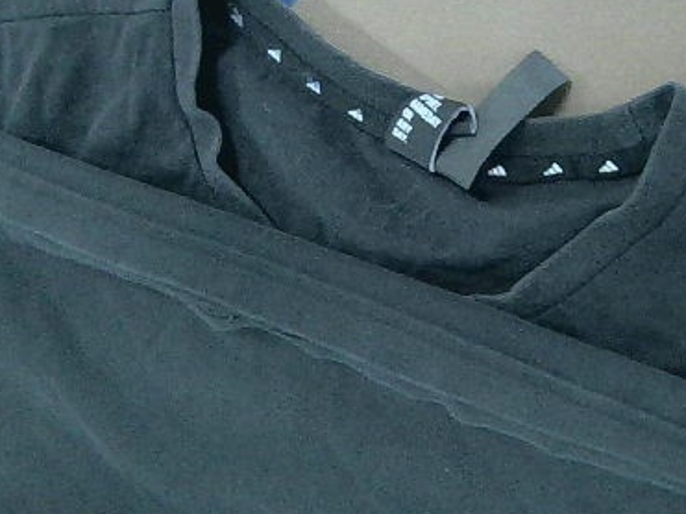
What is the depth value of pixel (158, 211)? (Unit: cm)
34.5 centimeters.
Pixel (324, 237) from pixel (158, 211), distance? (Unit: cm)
6.8 centimeters.
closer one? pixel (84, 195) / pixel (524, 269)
Pixel (524, 269).
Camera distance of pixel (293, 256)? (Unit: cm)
32.3 centimeters.
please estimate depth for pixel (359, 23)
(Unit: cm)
31.3 centimeters.
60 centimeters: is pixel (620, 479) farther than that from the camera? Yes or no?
No.
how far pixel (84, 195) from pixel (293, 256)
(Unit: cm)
9.6 centimeters.
